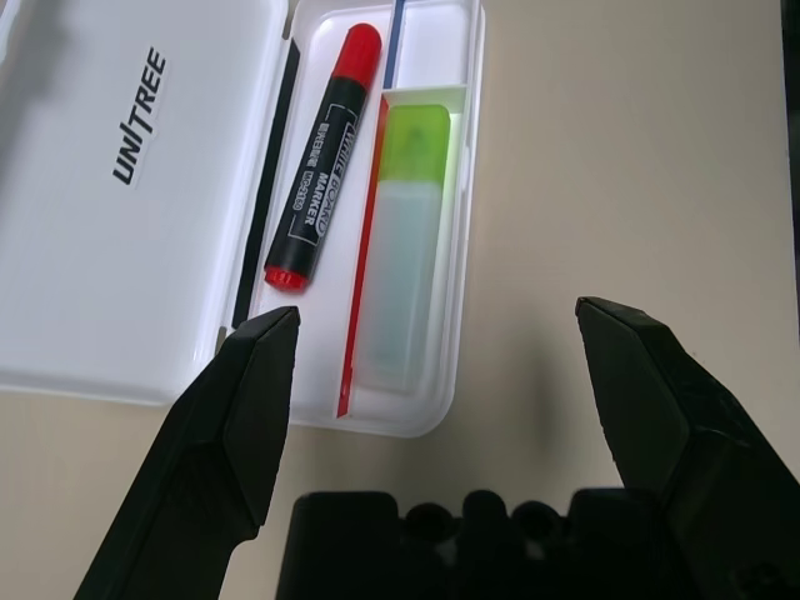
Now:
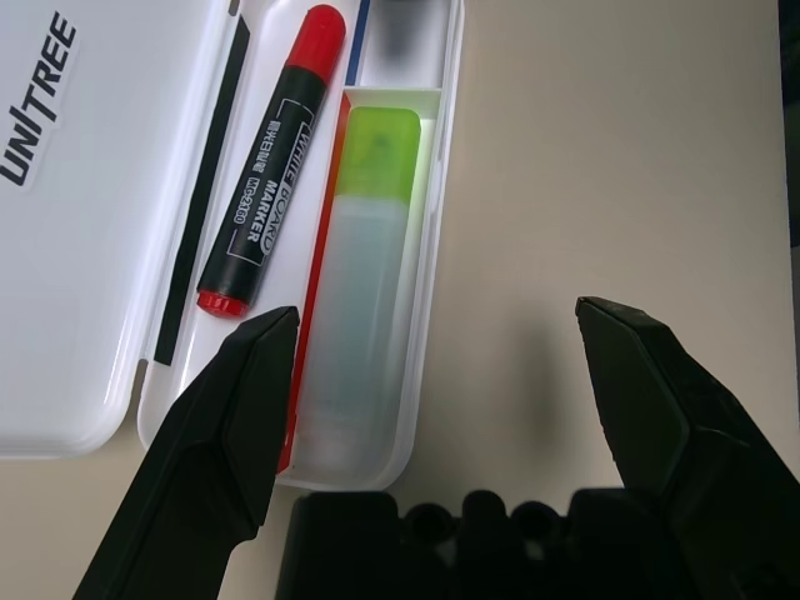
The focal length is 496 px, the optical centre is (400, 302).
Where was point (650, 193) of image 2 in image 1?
[662, 161]
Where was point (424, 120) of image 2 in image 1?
[453, 114]
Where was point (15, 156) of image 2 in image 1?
[124, 161]
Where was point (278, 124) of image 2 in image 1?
[327, 125]
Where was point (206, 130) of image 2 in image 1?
[267, 136]
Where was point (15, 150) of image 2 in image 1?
[124, 157]
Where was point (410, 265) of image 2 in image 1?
[446, 237]
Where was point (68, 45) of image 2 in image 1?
[160, 72]
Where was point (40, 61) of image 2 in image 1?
[140, 87]
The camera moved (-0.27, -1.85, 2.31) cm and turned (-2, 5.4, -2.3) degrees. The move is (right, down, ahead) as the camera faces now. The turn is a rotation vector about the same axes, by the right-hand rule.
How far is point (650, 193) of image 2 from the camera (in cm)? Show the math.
Same point in image 1: (662, 161)
Lens distortion: small
Without the rotation = (662, 161) rotated by (2, -5.4, 2.3) degrees = (613, 158)
Shift in x = 613 - 650 = -37 px
Pixels from centre = 613 - 400 = 213 px
Depth = (focal length · move right - pixels from centre · move ahead) / shift = (496 · (-0.27) - 213 · 2.31) / (-37) = (-133.92 - 492.03) / (-37) = -625.95 / (-37) = 16.9 cm
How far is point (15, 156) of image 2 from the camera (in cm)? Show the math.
Same point in image 1: (124, 161)
Lens distortion: small
Without the rotation = (124, 161) rotated by (2, -5.4, 2.3) degrees = (62, 120)
Shift in x = 62 - 15 = 47 px
Pixels from centre = 62 - 400 = -338 px
Depth = (focal length · move right - pixels from centre · move ahead) / shift = (496 · (-0.27) - (-338) · 2.31) / 47 = (-133.92 - (-780.78)) / 47 = 646.86 / 47 = 13.8 cm
